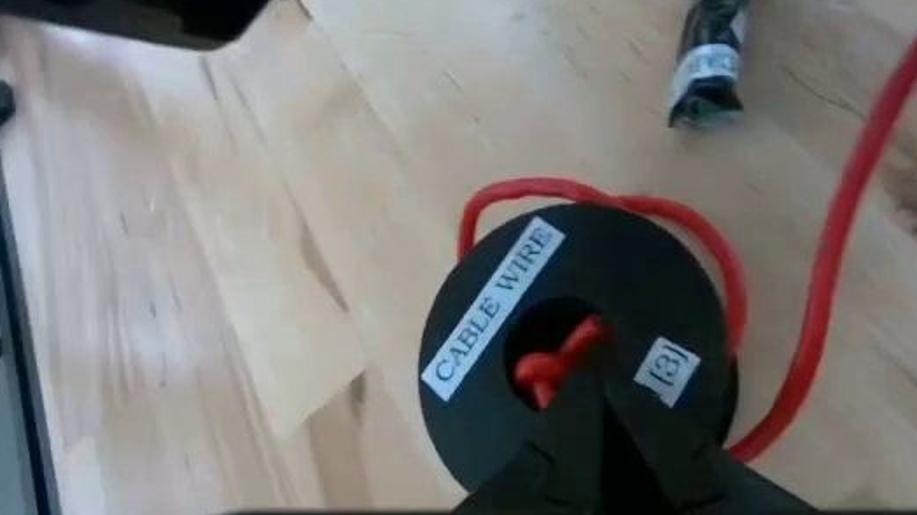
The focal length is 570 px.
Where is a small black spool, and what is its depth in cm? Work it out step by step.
Location: (620, 274)
Endpoints: (419, 366), (721, 306)
Apparent size = sqrt((721 - 419)**2 + (366 - 306)**2) = 308 px
Actual size ~ 6.5 cm
Distance = focal length * actual size / apparent size = 570 * 6.5 / 308 = 12.0 cm
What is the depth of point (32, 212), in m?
0.275
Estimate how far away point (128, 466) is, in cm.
20.3
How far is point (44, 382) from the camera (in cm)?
23.6
